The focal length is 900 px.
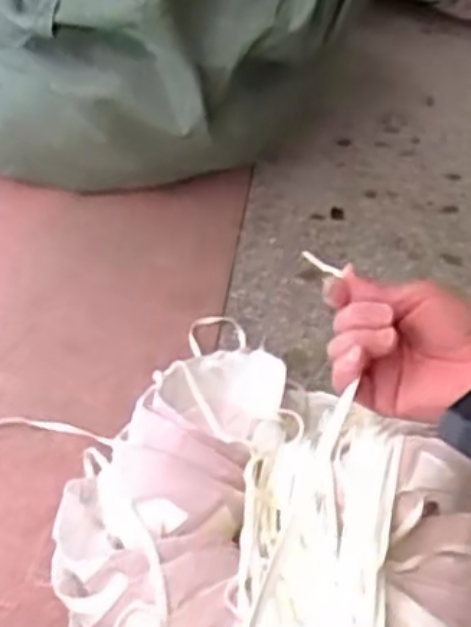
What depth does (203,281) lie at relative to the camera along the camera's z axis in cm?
125.9

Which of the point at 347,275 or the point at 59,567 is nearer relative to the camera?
the point at 347,275

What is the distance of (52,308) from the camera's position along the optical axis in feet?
3.864

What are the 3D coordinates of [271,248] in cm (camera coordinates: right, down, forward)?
(5.2, -9.6, 131.6)

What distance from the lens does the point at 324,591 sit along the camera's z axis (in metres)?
0.775

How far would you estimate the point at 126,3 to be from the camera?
3.514 feet

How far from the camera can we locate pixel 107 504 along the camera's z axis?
0.905 metres

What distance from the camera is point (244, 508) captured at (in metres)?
0.888

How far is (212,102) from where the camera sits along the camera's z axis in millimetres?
1182

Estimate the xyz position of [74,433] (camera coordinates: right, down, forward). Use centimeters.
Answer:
(-19.0, 14.1, 105.0)

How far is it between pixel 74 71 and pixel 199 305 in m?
0.352

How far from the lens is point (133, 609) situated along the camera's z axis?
0.769 metres

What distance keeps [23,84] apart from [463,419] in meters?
0.922

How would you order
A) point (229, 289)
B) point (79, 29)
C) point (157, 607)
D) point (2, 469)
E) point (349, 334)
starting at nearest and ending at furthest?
point (349, 334)
point (157, 607)
point (2, 469)
point (79, 29)
point (229, 289)

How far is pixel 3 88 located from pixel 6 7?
0.108 metres

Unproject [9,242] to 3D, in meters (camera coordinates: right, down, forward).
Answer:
(-0.320, -0.101, 1.253)

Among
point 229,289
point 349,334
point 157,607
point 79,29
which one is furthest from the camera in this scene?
point 229,289

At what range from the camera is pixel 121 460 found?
91.2 cm

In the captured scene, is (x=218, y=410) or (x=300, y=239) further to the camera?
(x=300, y=239)

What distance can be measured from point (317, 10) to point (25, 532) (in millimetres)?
722

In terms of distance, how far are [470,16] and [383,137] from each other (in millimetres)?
493

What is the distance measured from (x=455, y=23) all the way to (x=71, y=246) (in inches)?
41.25

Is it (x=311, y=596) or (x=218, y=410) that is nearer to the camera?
(x=311, y=596)
